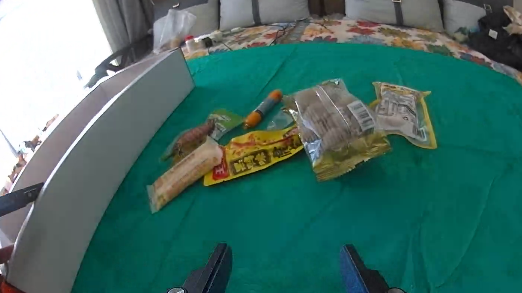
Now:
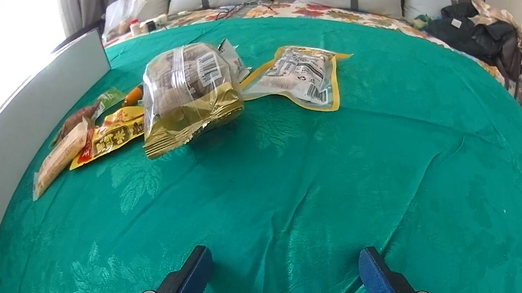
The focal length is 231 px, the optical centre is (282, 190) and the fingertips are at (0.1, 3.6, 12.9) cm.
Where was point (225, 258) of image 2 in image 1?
[379, 261]
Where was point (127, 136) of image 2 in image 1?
[268, 158]
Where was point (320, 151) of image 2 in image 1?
[427, 178]
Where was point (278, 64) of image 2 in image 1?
[384, 104]
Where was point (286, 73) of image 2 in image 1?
[394, 114]
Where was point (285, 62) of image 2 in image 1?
[389, 103]
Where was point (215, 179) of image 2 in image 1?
[362, 199]
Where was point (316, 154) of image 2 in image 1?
[425, 180]
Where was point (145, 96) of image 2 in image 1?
[302, 130]
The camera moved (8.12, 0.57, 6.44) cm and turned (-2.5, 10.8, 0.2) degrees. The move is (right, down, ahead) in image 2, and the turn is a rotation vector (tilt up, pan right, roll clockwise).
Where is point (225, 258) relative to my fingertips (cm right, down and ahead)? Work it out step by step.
Match in image 1: (379, 261)
Lens distortion: too large to triangulate
Estimated depth ≈ 11.9 cm
Right of the camera ≈ -3.1 cm
Down from the camera ≈ 3.7 cm
Offset = (right, down, depth) − fingertips = (-3.1, 3.7, 11.9) − (0.1, 3.6, 12.9) = (-3.2, 0.1, -1.0) cm
If I closed now, would that point be between the fingertips? maybe
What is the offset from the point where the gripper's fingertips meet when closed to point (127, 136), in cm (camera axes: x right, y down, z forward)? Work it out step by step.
Match in image 1: (268, 158)
Lens distortion: too large to triangulate
Estimated depth ≈ 17.3 cm
Right of the camera ≈ -14.2 cm
Down from the camera ≈ -4.9 cm
Offset = (right, down, depth) − fingertips = (-14.2, -4.9, 17.3) − (0.1, 3.6, 12.9) = (-14.3, -8.5, 4.4) cm
If I closed now, would that point be between the fingertips? no
